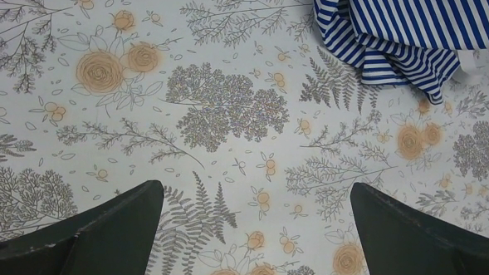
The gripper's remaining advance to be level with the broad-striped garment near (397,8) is 25.9 centimetres.
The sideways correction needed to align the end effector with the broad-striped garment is 14.8 centimetres right.
